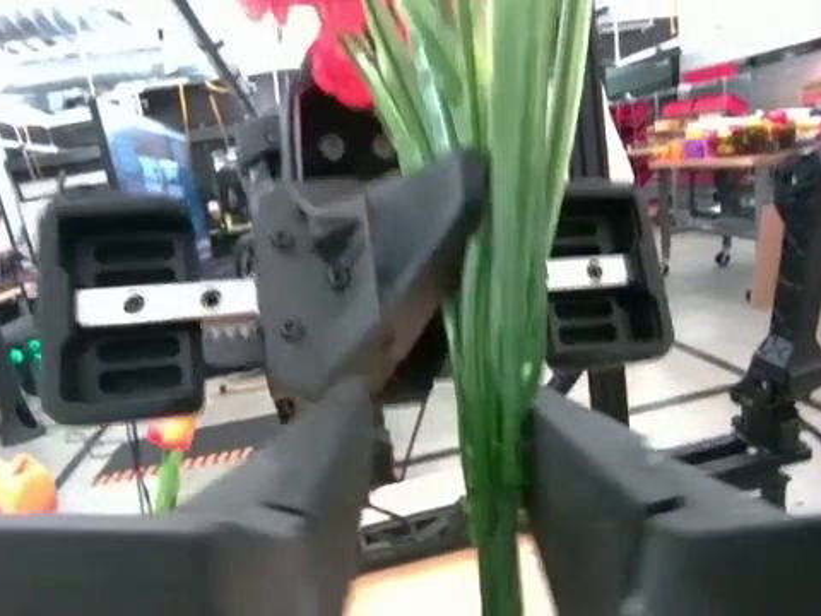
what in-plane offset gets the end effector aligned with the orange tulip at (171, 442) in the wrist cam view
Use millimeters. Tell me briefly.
Correction is 177 millimetres left and 182 millimetres down.
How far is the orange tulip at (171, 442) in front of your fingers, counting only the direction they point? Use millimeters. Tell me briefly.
268 millimetres along the approach axis.
